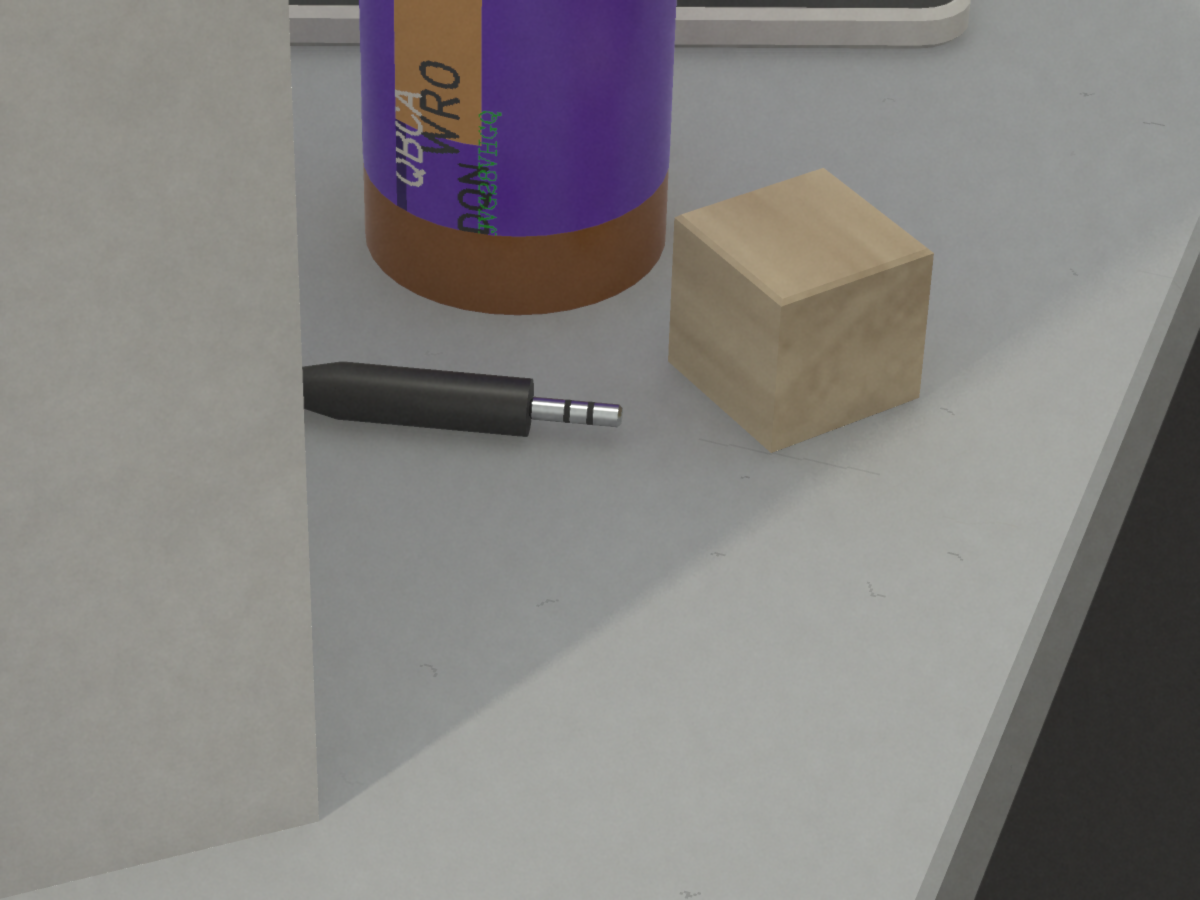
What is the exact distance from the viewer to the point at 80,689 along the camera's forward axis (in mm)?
397

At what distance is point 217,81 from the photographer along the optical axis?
35.5 cm

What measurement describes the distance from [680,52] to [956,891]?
0.670ft

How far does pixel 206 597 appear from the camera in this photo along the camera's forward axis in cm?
39.6

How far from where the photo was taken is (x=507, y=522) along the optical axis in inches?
18.75

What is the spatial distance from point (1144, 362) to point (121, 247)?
0.21m

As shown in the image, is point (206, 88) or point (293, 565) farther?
point (293, 565)

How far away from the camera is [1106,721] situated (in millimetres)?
1425

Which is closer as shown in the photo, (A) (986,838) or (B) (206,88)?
(B) (206,88)

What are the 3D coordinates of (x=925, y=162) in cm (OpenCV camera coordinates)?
(5.6, -4.9, 56.0)

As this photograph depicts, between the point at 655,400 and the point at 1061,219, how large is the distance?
88 millimetres

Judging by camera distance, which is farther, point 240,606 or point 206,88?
point 240,606

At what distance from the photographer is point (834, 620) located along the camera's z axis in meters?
0.46

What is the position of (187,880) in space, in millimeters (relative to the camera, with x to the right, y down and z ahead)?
(-53, 55, 415)

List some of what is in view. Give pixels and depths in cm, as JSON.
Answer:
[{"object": "cube", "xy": [798, 308], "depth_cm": 47.7}]

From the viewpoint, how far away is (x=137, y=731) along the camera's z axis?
0.40m

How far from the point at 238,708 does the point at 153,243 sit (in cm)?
7.1

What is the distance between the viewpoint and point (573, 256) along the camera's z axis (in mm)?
515
